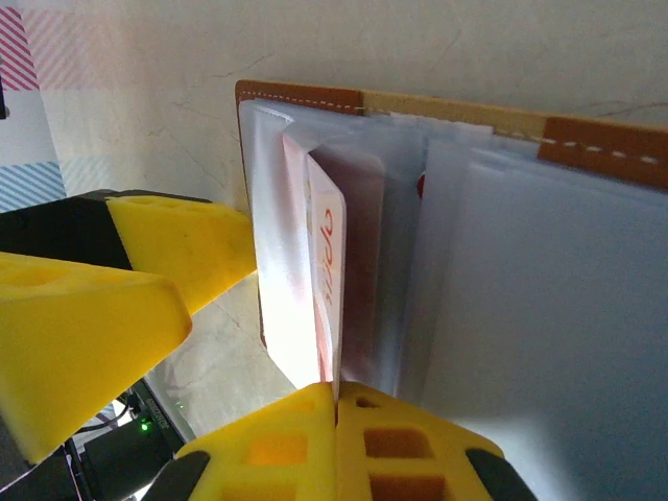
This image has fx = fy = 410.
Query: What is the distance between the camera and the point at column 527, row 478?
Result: Around 84mm.
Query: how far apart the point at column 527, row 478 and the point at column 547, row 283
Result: Around 44mm.
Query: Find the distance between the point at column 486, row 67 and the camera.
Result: Around 76mm.
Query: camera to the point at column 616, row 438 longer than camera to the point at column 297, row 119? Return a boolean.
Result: False
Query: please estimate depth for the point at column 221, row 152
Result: Around 163mm.
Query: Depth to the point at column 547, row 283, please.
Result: Around 70mm.
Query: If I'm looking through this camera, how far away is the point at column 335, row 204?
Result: Around 81mm.
